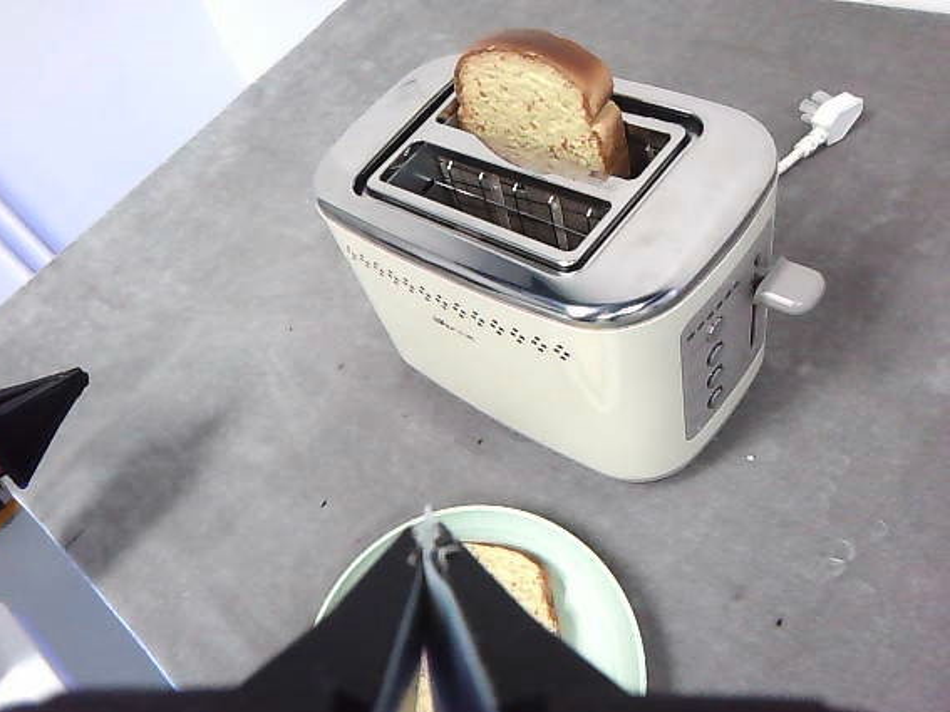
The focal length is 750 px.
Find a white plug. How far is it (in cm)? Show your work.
Location: (828, 113)
Opposite edges: (801, 103), (825, 145)
Size in pixels = sqrt((825 - 801)^2 + (145 - 103)^2) = 48 px
Actual size ≈ 3.9 cm
Distance from the camera = focal length * actual size / size in pixels = 750 * 3.9 / 48 = 60.9 cm
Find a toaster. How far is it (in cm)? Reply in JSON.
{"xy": [590, 310], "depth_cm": 34.8}
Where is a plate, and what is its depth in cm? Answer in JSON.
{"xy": [598, 624], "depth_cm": 43.8}
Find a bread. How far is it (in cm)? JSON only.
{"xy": [535, 91], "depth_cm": 41.3}
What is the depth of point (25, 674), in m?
0.530
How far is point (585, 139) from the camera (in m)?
0.409
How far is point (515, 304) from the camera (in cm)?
37.7
